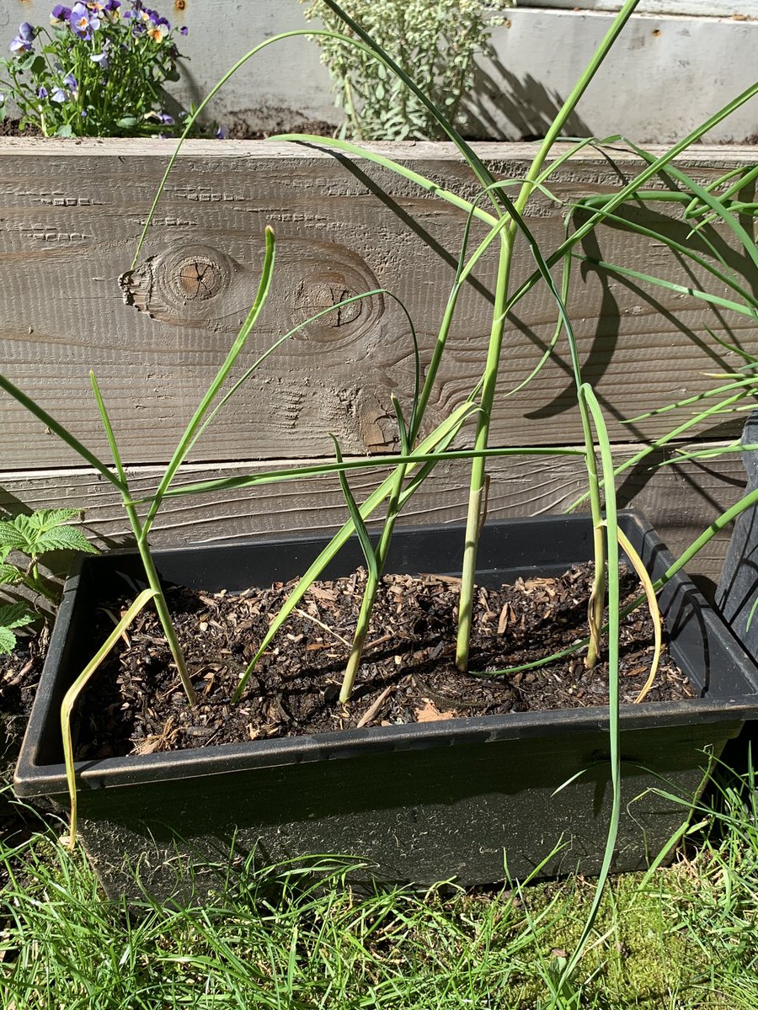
1. What is the longest measurement of the wood knot near (187,286)?
A. 18.1cm B. 10.0cm
B
